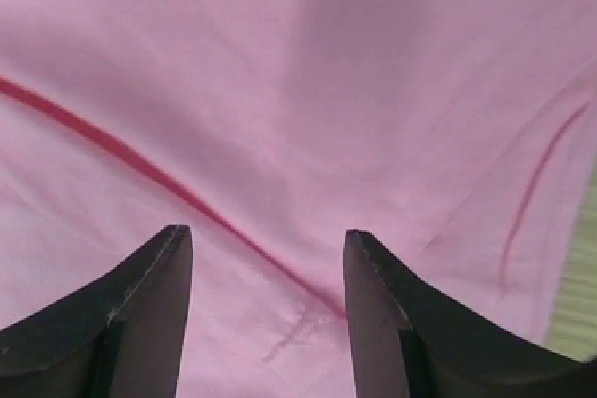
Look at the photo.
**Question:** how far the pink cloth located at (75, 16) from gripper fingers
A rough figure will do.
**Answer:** roughly 0.12 m

